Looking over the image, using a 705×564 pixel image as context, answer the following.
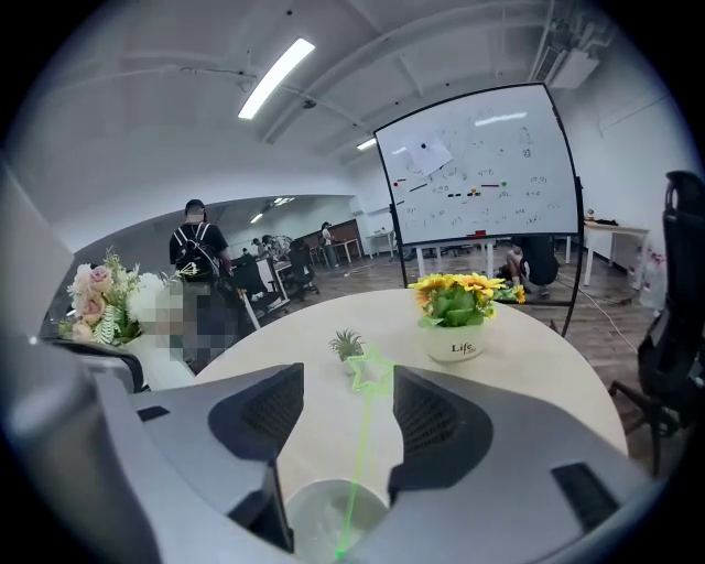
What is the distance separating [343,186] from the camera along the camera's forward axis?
4157 millimetres

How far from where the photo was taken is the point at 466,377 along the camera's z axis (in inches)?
9.14

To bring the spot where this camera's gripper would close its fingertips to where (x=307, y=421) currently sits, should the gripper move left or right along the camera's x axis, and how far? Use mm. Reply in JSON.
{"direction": "left", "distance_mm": 64}

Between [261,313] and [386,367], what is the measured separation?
2562 mm

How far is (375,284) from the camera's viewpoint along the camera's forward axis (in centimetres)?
285.4

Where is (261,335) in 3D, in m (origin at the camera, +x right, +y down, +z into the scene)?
(-0.332, 0.195, 0.573)

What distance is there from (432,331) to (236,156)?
139.68 inches

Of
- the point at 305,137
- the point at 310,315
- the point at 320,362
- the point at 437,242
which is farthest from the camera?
the point at 305,137

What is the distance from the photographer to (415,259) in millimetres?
3671

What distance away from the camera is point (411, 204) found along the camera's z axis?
1010 mm

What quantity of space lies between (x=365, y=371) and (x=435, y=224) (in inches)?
39.54

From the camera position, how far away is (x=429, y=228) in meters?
1.003

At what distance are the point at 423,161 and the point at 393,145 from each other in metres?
0.238

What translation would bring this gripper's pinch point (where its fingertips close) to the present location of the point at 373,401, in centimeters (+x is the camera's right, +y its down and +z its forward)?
(4.9, 14.6, 14.0)

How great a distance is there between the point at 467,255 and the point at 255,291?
4.086 metres

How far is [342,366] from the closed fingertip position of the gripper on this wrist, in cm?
27.8

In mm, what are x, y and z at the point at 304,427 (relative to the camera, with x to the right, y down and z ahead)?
(-74, 239, 220)

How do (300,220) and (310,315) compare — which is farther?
(300,220)

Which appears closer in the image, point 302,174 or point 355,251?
point 302,174

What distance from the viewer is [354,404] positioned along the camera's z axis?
25.0 centimetres

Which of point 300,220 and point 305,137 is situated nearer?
point 305,137

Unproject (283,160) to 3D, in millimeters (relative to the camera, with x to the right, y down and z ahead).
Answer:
(-1327, -2506, 2775)

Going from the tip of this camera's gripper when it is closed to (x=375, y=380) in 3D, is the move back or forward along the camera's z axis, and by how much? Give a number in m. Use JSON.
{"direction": "forward", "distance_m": 0.185}

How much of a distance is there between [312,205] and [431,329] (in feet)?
17.528

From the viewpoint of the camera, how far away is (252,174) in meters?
2.363

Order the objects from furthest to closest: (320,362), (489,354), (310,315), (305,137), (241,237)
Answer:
(241,237) → (305,137) → (310,315) → (320,362) → (489,354)

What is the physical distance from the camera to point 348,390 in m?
0.282
